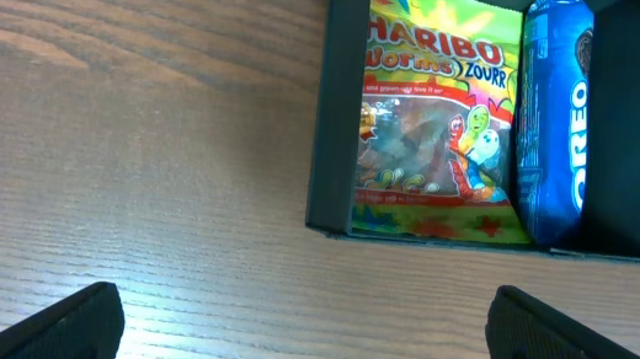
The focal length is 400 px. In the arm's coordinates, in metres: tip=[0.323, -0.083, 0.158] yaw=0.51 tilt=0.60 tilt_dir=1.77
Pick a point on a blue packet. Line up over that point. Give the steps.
Blue packet: pixel (560, 17)
Going straight down, the gripper lands at: (246, 243)
Offset right in the image ≈ 0.203 m
Offset up in the image ≈ 0.154 m
Image right, in the arm's axes = (cos(yaw), sin(yaw)) = (cos(0.51), sin(0.51)) = (0.873, 0.488)
Image up, in the arm's axes = (-sin(yaw), cos(yaw)) = (-0.488, 0.873)
Move = offset right × image right + offset up × image up = 0.203 × (0.873, 0.488) + 0.154 × (-0.488, 0.873) = (0.102, 0.234) m
Goal = tip + move = (0.323, -0.083) + (0.102, 0.234) = (0.425, 0.151) m
Length of the move = √(0.102² + 0.234²) = 0.255 m
Lined up to begin with (within 0.02 m)? 0.255 ≥ 0.02, so no
